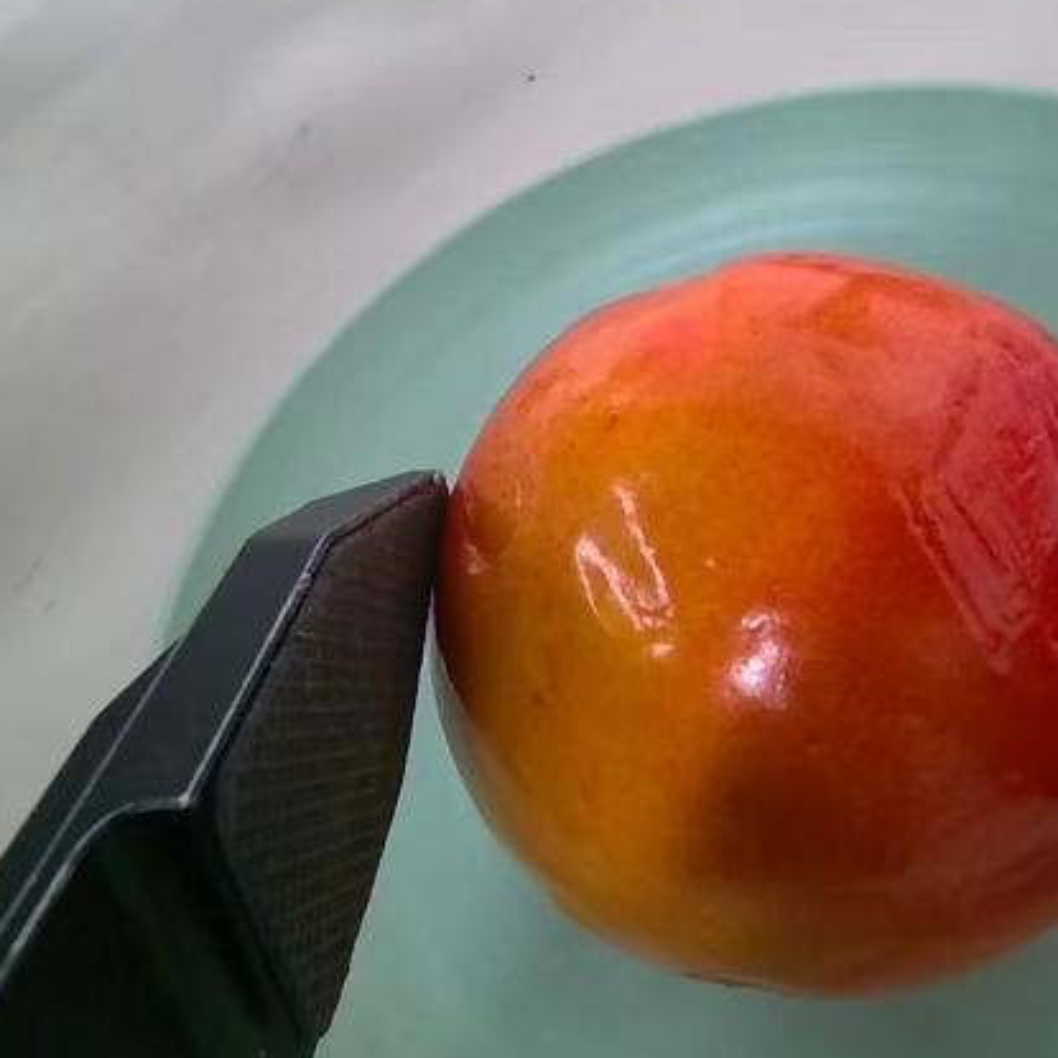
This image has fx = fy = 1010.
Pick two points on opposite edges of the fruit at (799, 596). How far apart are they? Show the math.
Physical size ≈ 6.4 cm
Opposite edges: (799, 258), (799, 990)
Size in pixels = 990 − 258 = 732 px
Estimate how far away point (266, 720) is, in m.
0.063
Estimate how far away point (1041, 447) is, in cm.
8.5
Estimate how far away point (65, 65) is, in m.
0.359
